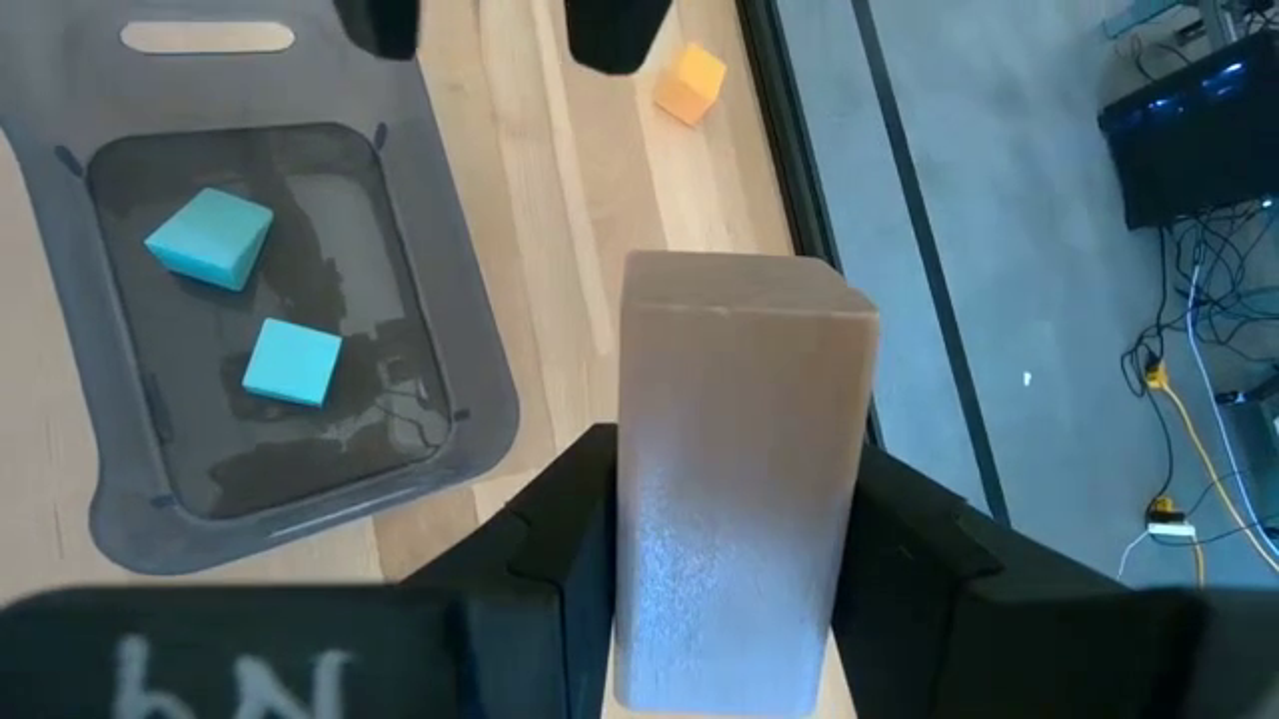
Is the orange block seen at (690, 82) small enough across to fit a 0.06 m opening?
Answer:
Yes.
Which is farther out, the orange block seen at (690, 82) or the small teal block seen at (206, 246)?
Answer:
orange block
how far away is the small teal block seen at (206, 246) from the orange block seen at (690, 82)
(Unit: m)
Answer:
0.28
